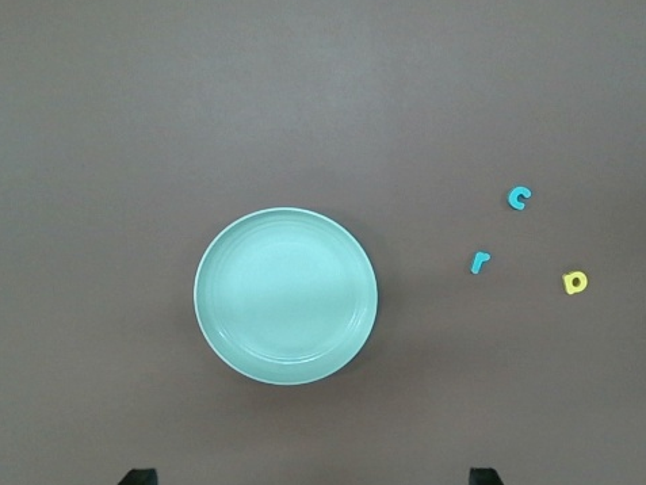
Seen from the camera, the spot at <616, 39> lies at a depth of 55.5 centimetres.
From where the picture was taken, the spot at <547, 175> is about 57.4 centimetres away.
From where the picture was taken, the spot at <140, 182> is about 57.9 centimetres away.
